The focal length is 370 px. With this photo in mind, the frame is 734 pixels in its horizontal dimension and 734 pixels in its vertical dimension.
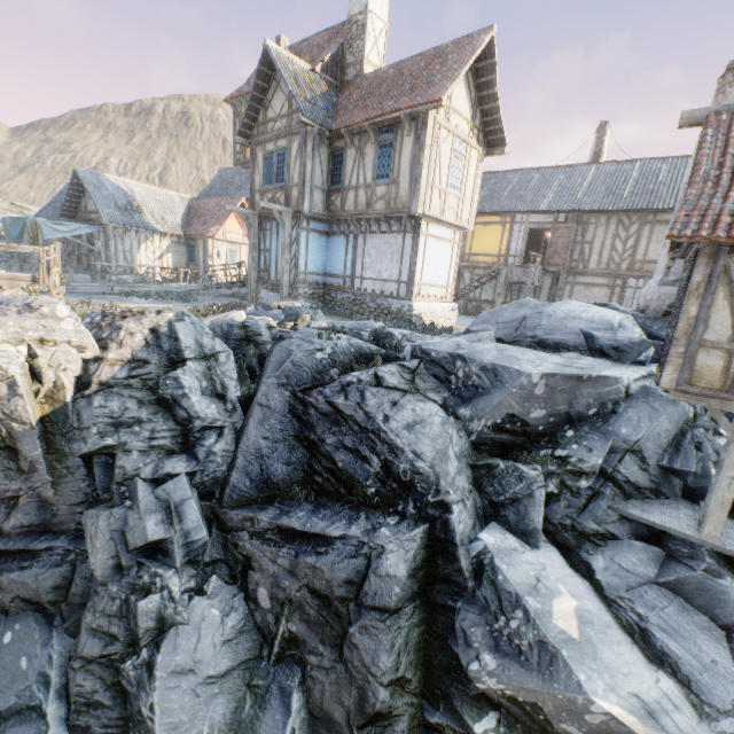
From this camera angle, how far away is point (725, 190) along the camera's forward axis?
723cm

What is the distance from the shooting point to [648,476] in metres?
8.97

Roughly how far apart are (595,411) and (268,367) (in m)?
8.02

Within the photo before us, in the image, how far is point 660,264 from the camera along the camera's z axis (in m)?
11.0

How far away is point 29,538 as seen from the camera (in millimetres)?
7559

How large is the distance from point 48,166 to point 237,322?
102888mm

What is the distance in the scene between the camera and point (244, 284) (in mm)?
20516

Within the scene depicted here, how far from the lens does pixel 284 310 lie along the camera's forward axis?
38.8 feet

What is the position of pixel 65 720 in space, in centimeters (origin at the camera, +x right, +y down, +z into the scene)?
(-562, 661, 685)

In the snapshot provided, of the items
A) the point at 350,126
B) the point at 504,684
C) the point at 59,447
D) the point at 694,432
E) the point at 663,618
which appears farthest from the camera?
the point at 350,126

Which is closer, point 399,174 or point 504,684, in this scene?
point 504,684

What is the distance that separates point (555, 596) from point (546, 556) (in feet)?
3.34

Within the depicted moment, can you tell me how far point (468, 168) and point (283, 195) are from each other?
7.46 meters

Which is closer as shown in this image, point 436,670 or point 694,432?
point 436,670

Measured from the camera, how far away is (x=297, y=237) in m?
15.3

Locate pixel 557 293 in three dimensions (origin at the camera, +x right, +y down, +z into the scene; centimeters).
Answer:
(1015, -393, 1950)

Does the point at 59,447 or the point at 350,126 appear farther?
the point at 350,126

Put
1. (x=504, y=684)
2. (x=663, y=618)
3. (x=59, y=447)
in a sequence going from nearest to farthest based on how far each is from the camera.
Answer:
(x=504, y=684), (x=59, y=447), (x=663, y=618)

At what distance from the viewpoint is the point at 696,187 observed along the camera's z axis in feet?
24.7

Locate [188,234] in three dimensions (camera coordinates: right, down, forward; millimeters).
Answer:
(-12505, -9289, 25734)

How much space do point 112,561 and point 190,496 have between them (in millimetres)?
1709

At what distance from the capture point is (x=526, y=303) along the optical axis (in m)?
11.6

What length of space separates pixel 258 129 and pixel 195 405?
1372 cm
